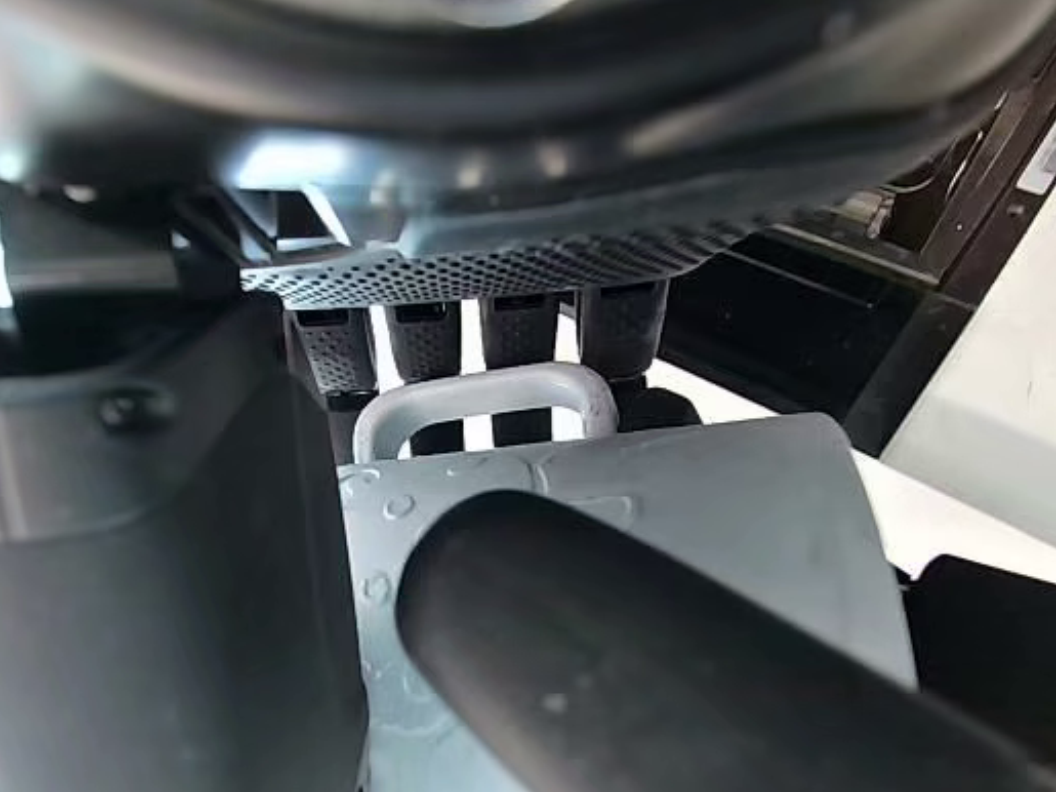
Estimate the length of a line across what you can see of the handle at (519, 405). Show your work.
Real size ≈ 5.3 cm
Opposite edges: (358, 423), (613, 396)
Apparent size = √((613 - 358)² + (423 - 396)²) = 256 px
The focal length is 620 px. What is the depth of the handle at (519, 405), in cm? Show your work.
Distance = focal length · real size / apparent size = 620 · 5.3 / 256 = 12.8 cm
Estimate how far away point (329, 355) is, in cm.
12.9
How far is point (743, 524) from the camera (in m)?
0.08
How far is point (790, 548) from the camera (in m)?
0.07
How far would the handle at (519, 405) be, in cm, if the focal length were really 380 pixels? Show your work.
Distance = focal length · real size / apparent size = 380 · 5.3 / 256 = 7.9 cm
